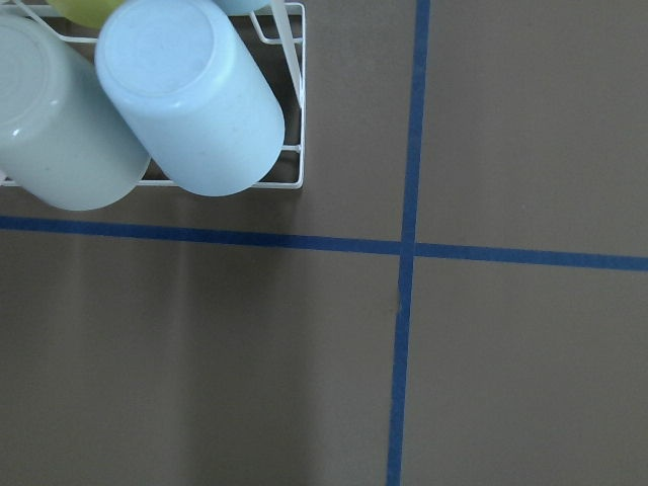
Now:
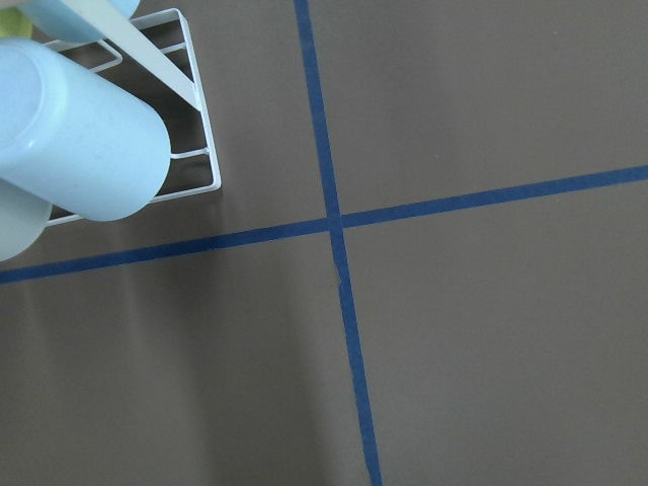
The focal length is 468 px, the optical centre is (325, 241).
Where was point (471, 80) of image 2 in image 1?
[571, 141]
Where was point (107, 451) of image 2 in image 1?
[120, 428]
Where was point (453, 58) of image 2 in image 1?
[558, 116]
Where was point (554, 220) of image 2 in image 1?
[624, 295]
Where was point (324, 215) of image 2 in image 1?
[398, 238]
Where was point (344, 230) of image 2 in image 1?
[415, 258]
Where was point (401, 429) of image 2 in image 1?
[428, 472]
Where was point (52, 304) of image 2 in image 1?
[100, 264]
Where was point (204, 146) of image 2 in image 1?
[296, 143]
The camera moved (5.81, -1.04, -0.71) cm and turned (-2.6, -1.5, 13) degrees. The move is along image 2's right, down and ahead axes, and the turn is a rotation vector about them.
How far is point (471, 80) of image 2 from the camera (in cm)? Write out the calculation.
Same point in image 1: (571, 141)
Lens distortion: small
Corrected for the turn = (571, 141) rotated by (2.6, 1.5, -13) degrees = (558, 61)
Parallax in x = 558 - 471 = 87 px
Pixels from centre = 558 - 325 = 233 px
Depth = (focal length * move right - pixels from centre * move ahead) / parallax = (468 * 5.81 - 233 * (-0.71)) / 87 = (2719.08 - (-165.43)) / 87 = 2884.51 / 87 = 33.2 cm
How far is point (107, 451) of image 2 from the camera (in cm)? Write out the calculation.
Same point in image 1: (120, 428)
Lens distortion: small
Corrected for the turn = (120, 428) rotated by (2.6, 1.5, -13) degrees = (181, 441)
Parallax in x = 181 - 107 = 74 px
Pixels from centre = 181 - 325 = -144 px
Depth = (focal length * move right - pixels from centre * move ahead) / parallax = (468 * 5.81 - (-144) * (-0.71)) / 74 = (2719.08 - 102.24) / 74 = 2616.84 / 74 = 35.4 cm
